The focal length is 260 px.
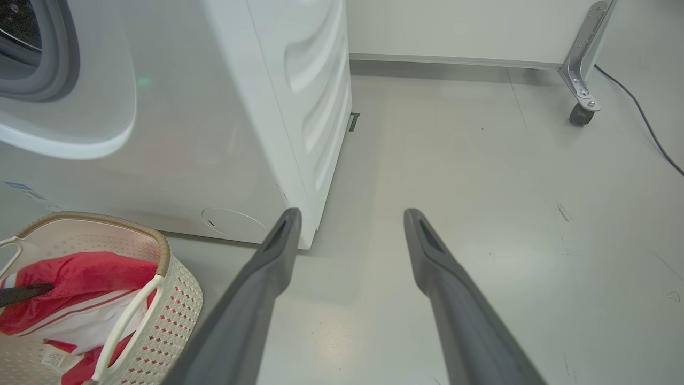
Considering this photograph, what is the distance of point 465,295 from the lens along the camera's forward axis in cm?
7.3

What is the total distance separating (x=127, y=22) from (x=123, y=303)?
0.384 metres

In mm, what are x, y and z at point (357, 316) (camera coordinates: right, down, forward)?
(32, 175, 431)

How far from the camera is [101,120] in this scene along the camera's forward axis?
315 mm

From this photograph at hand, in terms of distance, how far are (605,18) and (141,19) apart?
0.995 meters

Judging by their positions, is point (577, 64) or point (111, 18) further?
point (577, 64)

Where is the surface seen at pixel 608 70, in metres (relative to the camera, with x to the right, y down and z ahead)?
(0.917, -0.475, 0.824)

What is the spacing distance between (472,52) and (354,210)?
604 millimetres

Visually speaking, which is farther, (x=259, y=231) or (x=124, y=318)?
(x=259, y=231)

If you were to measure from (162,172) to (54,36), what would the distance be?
0.552ft

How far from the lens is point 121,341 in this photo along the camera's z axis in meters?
0.300

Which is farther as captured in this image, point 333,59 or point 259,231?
point 333,59

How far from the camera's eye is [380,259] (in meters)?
0.491

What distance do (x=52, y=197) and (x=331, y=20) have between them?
2.078 ft

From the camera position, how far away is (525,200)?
544 millimetres

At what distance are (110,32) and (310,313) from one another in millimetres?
426

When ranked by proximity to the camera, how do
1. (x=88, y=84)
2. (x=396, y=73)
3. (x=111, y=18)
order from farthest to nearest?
(x=396, y=73) > (x=88, y=84) > (x=111, y=18)

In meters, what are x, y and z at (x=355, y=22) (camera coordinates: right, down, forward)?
(0.049, -0.542, 0.741)

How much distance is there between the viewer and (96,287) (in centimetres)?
38.6

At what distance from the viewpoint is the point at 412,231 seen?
4.17 inches

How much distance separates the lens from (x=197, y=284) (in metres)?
0.433

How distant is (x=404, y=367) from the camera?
1.245ft

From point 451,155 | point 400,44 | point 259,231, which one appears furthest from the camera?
point 400,44
